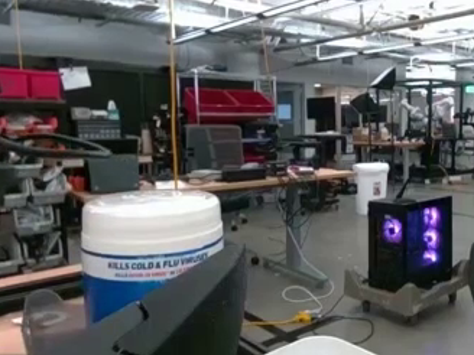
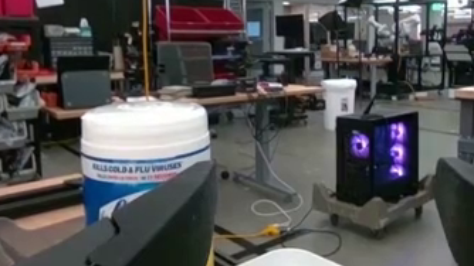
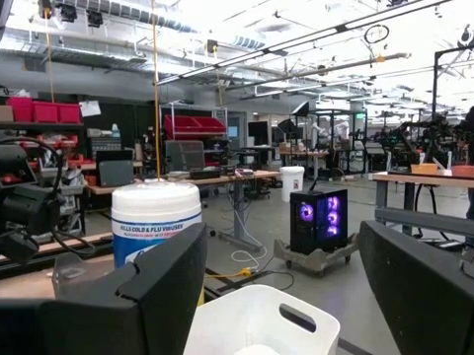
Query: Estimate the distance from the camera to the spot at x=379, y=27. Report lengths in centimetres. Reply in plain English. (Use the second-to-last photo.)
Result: 493 cm or so.
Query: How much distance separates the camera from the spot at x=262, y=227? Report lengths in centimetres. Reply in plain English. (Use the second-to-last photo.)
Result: 248 cm.
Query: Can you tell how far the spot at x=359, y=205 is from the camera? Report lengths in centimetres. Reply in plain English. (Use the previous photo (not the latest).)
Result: Its depth is about 222 cm.
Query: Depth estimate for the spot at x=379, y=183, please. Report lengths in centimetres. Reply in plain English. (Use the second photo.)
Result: Approximately 218 cm.
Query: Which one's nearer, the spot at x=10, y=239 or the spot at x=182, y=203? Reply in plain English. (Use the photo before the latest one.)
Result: The spot at x=182, y=203 is closer to the camera.
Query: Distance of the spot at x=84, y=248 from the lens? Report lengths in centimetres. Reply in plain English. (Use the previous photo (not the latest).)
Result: 7 cm or so.
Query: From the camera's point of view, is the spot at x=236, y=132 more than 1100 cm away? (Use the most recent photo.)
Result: no
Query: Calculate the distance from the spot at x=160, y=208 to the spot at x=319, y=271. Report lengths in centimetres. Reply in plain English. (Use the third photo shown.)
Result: The distance is about 204 cm.
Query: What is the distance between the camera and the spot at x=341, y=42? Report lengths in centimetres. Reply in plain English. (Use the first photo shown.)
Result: It's roughly 523 cm from the lens.
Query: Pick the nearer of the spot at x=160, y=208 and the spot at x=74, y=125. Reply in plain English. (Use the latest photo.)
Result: The spot at x=160, y=208 is the nearer one.
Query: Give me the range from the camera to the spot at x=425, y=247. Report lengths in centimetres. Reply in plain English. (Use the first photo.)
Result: Looks like 214 cm.
